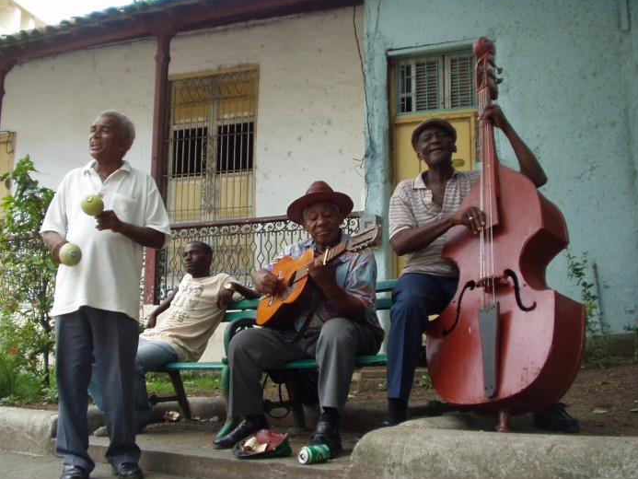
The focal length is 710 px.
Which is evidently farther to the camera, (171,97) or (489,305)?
(171,97)

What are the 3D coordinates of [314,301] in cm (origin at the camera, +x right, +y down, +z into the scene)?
(-2, 32, 361)

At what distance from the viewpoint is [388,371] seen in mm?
3261

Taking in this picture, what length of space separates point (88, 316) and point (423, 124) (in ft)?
6.67

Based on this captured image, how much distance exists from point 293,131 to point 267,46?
130 cm

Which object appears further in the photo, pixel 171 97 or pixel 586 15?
pixel 171 97

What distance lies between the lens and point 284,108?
31.0 feet

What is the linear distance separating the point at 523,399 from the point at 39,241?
14.7 feet

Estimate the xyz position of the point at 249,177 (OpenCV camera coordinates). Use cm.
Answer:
(-95, -84, 960)

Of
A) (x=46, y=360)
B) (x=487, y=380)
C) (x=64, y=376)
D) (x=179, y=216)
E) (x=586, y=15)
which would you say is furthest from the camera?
(x=179, y=216)

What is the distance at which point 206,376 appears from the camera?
795 cm

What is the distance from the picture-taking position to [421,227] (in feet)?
11.7

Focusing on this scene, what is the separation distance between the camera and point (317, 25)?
30.9 ft

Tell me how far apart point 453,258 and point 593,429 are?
114 cm

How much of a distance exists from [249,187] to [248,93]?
133 cm

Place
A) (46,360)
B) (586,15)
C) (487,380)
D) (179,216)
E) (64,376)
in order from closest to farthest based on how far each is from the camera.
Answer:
(487,380), (64,376), (46,360), (586,15), (179,216)

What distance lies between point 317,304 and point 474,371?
3.33 ft

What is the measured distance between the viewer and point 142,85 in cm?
1043

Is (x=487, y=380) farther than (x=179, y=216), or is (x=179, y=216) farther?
(x=179, y=216)

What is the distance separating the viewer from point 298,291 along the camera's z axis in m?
3.62

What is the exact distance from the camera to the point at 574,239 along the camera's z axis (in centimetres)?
695

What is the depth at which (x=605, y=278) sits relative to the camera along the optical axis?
6821 millimetres

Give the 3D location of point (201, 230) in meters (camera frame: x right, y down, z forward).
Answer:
(-1.53, -0.11, 9.16)
